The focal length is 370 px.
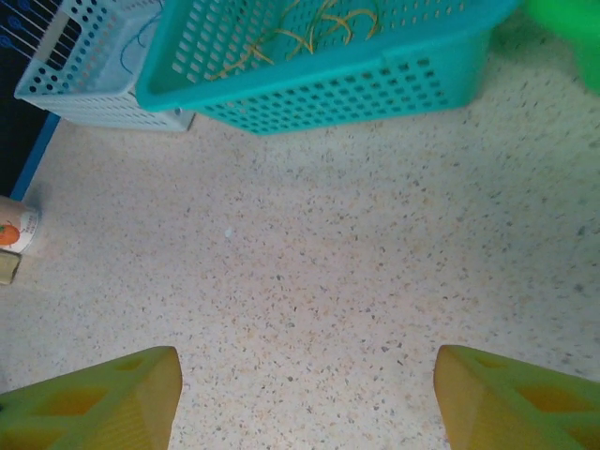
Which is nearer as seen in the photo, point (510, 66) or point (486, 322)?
point (486, 322)

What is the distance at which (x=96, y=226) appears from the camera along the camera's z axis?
0.44 meters

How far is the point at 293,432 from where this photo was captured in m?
0.24

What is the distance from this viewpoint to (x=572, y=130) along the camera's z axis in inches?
8.48

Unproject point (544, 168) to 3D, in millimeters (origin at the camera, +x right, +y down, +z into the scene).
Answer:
(145, -36, 217)

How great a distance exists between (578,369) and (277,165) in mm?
249

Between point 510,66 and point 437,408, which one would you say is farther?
point 510,66

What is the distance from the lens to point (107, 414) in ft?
0.20

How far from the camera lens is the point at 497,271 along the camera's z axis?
211 millimetres

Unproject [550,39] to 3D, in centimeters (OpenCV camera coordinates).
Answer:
(16.4, -12.4, 23.9)

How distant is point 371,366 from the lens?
22.9 cm

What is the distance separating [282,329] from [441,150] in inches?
6.68

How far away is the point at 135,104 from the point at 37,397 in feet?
1.15

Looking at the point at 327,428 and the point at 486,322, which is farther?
the point at 327,428

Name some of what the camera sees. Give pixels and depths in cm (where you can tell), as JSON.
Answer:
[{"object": "teal basket", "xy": [319, 83]}, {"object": "grey-blue cable", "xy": [122, 56]}, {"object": "small bottle", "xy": [13, 230], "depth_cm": 48.7}]

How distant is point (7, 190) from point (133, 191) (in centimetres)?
37.1

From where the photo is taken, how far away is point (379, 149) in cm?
27.8

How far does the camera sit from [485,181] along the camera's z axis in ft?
0.76
